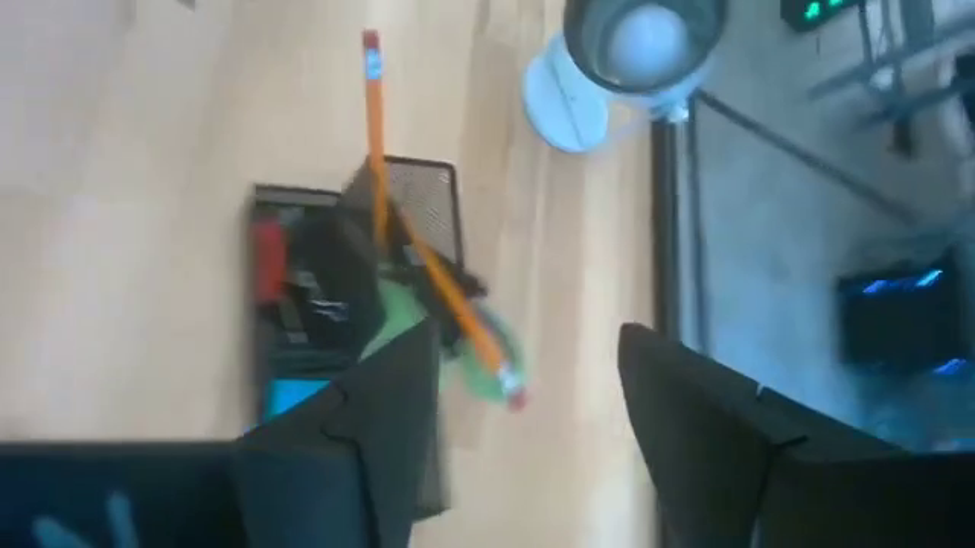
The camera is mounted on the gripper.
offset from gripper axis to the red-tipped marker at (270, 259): 0.14 metres left, 0.04 metres down.
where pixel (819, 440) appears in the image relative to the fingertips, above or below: Below.
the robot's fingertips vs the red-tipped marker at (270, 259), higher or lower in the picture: Lower.
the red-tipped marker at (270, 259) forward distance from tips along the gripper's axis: 0.18 metres.
